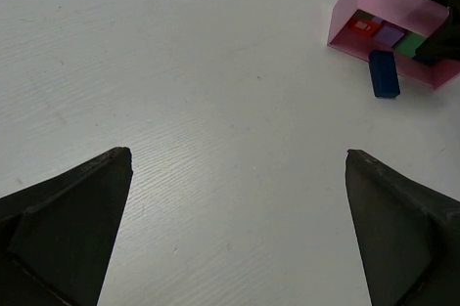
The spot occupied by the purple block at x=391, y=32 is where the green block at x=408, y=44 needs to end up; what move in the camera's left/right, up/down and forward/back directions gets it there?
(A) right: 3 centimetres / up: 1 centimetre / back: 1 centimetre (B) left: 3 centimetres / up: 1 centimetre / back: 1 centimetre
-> B
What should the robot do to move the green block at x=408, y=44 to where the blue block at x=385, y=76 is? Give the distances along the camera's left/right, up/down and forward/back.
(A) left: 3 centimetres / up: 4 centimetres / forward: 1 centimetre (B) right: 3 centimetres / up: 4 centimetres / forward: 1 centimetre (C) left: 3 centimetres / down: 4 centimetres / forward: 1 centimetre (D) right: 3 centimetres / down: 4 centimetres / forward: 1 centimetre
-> C
